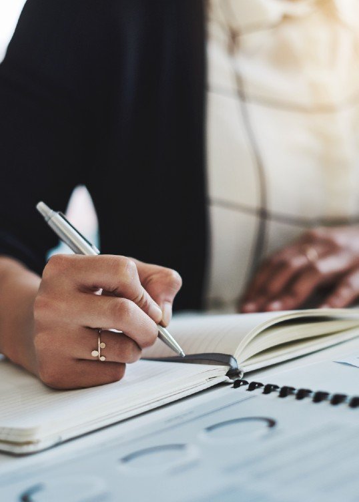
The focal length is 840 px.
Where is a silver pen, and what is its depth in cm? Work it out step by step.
Location: (89, 249)
Edges: (39, 202), (184, 354)
Apparent span = sqrt((184 - 39)^2 + (354 - 202)^2) = 210 px
Physical span: about 13.1 cm
Depth = focal length * physical span / apparent span = 840 * 13.1 / 210 = 52.4 cm
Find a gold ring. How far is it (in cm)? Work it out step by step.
Location: (99, 349)
Edges: (99, 360), (100, 330)
Apparent span = sqrt((100 - 99)^2 + (360 - 330)^2) = 30 px
Physical span: about 1.7 cm
Depth = focal length * physical span / apparent span = 840 * 1.7 / 30 = 47.6 cm
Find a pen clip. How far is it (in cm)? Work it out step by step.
Location: (77, 231)
Edges: (57, 211), (99, 253)
Apparent span = sqrt((99 - 57)^2 + (253 - 211)^2) = 59 px
Physical span: about 3.7 cm
Depth = focal length * physical span / apparent span = 840 * 3.7 / 59 = 52.7 cm
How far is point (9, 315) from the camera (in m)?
0.550
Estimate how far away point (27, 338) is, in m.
0.518
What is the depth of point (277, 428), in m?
0.406
